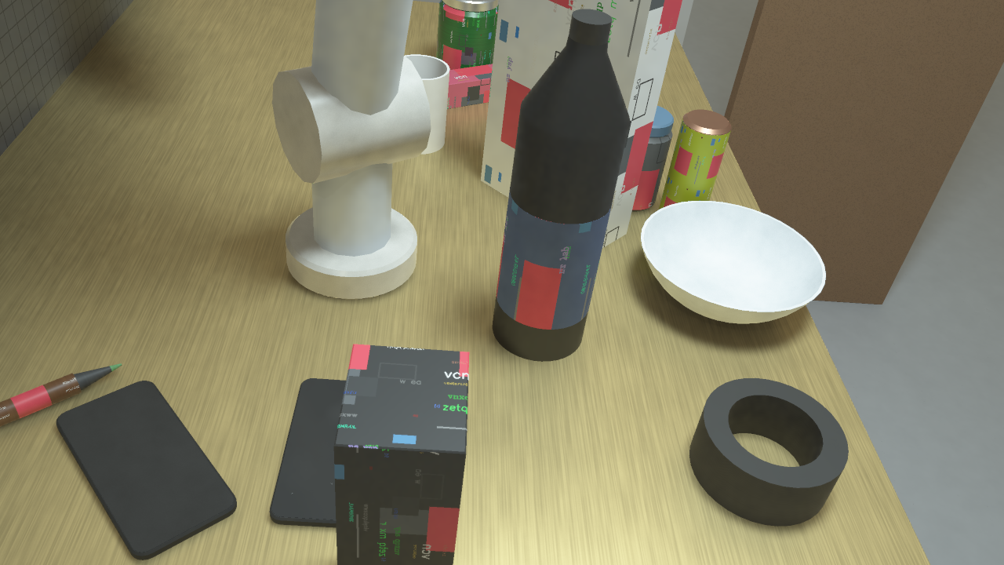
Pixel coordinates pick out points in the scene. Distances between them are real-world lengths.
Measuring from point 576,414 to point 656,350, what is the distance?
0.123m

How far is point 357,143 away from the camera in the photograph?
2.384 ft

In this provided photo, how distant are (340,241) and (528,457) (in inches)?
10.98

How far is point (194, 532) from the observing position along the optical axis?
0.602 meters

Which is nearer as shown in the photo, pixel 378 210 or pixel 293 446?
pixel 293 446

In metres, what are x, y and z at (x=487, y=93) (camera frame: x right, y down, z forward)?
(-0.020, -0.262, 1.172)

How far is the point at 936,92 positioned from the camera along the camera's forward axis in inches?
78.30

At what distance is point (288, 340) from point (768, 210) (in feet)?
5.533

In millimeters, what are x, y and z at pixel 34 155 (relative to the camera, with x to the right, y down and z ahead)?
(-532, -144, 961)

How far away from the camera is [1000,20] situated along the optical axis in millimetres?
1884

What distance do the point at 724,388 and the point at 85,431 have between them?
51.4 cm

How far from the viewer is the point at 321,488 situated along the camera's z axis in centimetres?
63.7

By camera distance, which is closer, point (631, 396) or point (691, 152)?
point (631, 396)

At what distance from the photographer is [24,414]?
2.179 ft

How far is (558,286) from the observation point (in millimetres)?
728

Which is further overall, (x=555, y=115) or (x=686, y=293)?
(x=686, y=293)

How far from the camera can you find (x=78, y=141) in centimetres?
99.3
